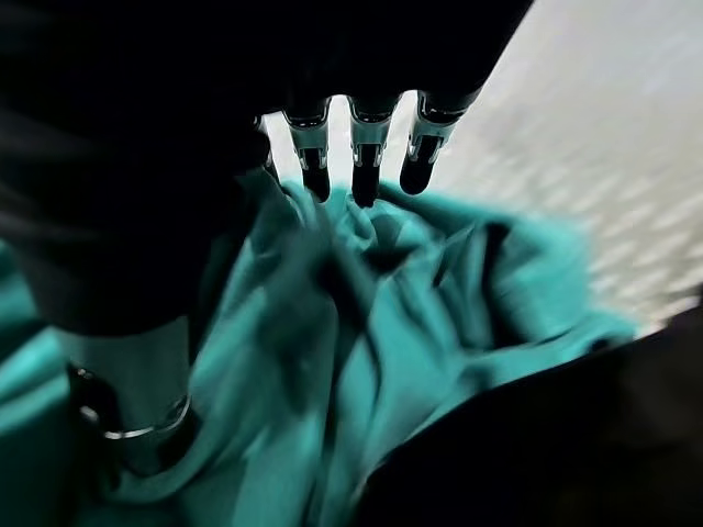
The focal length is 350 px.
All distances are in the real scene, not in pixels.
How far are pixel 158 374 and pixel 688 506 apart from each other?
135 mm

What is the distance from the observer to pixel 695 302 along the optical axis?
163 mm

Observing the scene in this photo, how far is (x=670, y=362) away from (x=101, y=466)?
14.4 centimetres

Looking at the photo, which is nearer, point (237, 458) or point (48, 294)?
point (48, 294)

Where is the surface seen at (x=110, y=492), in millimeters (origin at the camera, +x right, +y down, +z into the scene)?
(-52, 50, 80)

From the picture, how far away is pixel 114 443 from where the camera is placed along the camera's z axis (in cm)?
7.8

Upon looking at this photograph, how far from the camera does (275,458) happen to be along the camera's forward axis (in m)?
0.088

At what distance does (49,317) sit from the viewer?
6.2 cm

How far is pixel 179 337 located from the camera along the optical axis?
72mm

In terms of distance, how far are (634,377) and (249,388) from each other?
4.00 inches

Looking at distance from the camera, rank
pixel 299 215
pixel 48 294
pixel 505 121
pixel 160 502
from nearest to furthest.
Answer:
1. pixel 48 294
2. pixel 160 502
3. pixel 299 215
4. pixel 505 121

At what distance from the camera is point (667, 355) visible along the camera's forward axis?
3.62 inches

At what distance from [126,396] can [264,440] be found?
0.035m

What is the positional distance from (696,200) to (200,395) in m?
0.242

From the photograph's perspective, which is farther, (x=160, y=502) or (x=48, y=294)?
(x=160, y=502)

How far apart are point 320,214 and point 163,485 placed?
0.287 feet

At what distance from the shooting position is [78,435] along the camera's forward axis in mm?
80

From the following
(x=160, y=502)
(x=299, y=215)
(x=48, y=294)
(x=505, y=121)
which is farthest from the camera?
(x=505, y=121)

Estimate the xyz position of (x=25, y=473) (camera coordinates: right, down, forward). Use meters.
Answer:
(-0.065, 0.041, 0.073)

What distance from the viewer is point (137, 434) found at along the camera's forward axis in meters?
0.078

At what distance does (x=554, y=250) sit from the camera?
0.124 metres

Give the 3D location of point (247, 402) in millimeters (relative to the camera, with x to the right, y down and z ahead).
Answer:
(-23, 32, 90)
